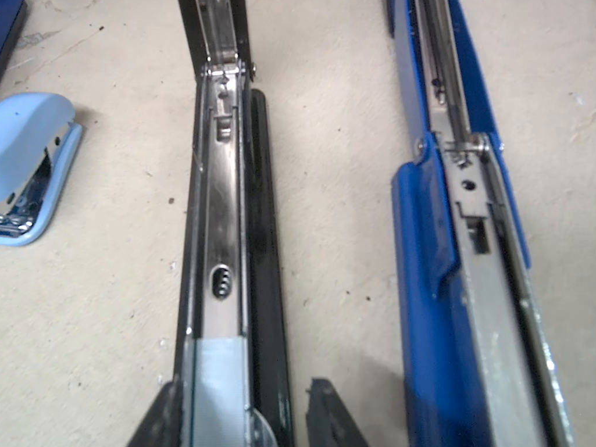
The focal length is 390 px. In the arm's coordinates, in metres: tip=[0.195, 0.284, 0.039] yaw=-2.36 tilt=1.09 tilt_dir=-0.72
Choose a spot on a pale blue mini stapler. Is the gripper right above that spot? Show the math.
Pale blue mini stapler: at (3, 165)
Spot straight below the gripper: (243, 408)
Offset right in the picture ~ -0.085 m
Offset up in the picture ~ 0.075 m
Picture right, in the arm's axes = (cos(yaw), sin(yaw)) = (cos(-2.36), sin(-2.36)) = (-0.710, -0.704)
Picture up, in the arm's axes = (-sin(yaw), cos(yaw)) = (0.704, -0.710)
Move = offset right * picture right + offset up * picture up = -0.085 * (-0.710, -0.704) + 0.075 * (0.704, -0.710) = (0.113, 0.007) m
New position = tip + move = (0.195, 0.284) + (0.113, 0.007) = (0.308, 0.291) m
Distance to move = sqrt(0.113**2 + 0.007**2) = 0.113 m
Lined up (within 0.02 m)? 0.113 >= 0.02, so no
